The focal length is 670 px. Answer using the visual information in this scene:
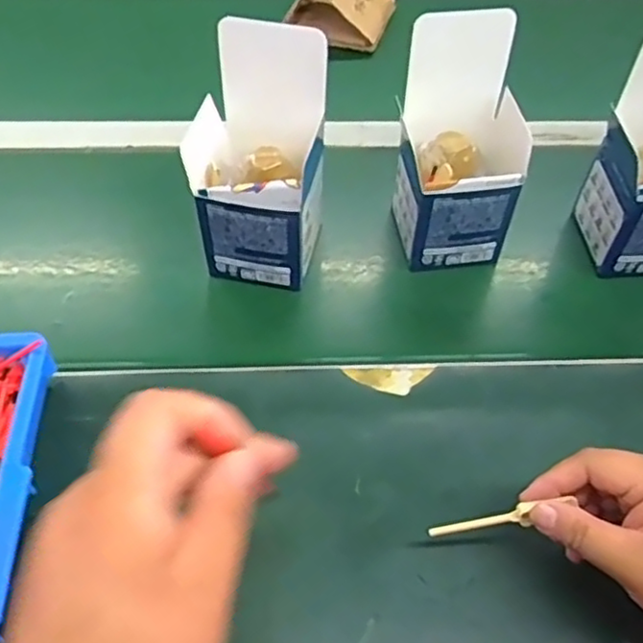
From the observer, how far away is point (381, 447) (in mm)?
481

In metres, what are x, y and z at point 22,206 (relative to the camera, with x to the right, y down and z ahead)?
(-0.298, -0.114, 0.676)

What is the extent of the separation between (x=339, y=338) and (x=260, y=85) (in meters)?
0.21

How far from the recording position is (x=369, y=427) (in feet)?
1.60

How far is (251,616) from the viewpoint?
0.40 meters

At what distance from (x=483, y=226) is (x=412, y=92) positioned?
4.72 inches

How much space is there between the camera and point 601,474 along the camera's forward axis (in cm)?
37.6

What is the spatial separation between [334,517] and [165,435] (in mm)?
229

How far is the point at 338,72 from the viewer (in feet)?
2.57

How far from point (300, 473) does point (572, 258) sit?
303mm

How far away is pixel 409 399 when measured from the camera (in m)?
0.50

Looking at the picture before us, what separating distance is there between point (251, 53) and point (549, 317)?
328mm

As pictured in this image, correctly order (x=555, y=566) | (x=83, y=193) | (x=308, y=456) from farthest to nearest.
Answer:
(x=83, y=193) → (x=308, y=456) → (x=555, y=566)

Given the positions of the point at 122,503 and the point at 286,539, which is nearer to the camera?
the point at 122,503

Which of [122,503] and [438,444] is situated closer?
[122,503]

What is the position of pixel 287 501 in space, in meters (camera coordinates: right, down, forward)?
(-0.022, 0.120, 0.451)

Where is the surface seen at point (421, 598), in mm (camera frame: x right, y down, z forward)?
(63, 173, 424)

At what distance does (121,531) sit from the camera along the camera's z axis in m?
0.23

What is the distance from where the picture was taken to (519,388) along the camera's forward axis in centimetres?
50.3

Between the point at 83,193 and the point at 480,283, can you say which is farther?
the point at 83,193

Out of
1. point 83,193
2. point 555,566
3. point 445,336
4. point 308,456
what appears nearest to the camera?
point 555,566

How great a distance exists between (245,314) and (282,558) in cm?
22.4

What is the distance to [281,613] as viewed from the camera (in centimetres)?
39.9
